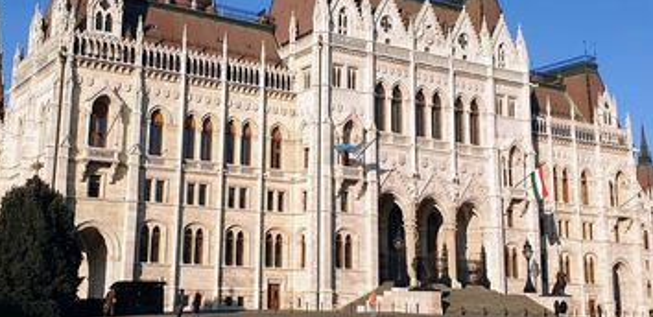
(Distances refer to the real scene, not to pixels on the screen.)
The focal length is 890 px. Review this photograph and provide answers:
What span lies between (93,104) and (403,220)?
24.3m

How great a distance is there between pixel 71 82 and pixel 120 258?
37.8ft

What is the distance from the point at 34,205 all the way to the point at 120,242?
1382cm

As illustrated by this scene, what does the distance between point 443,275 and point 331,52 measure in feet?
59.3

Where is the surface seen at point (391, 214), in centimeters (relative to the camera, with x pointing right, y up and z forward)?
(487, -418, 6698)

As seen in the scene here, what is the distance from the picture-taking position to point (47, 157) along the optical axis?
176ft

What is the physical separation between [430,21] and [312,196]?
1877 centimetres

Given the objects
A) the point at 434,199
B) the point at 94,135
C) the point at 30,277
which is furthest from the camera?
the point at 434,199

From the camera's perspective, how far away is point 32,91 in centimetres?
6007

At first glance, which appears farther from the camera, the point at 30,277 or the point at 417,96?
the point at 417,96

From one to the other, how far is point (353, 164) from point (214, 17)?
1511 cm

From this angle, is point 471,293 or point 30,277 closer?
point 30,277

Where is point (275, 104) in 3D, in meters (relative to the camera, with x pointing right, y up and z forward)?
(-3.65, 3.92, 63.78)

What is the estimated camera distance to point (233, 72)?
62.2 meters

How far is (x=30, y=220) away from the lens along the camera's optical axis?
137ft

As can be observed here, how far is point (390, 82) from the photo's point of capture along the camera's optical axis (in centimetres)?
6652

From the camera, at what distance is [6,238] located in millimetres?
41612

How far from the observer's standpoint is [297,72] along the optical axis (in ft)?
213

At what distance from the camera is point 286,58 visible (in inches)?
2617

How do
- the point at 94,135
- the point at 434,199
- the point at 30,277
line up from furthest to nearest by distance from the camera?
the point at 434,199 > the point at 94,135 > the point at 30,277

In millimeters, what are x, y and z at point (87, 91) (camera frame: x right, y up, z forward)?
(-15202, 4275, 55774)

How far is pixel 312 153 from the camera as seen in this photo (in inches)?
2412

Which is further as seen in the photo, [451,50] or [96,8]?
[451,50]
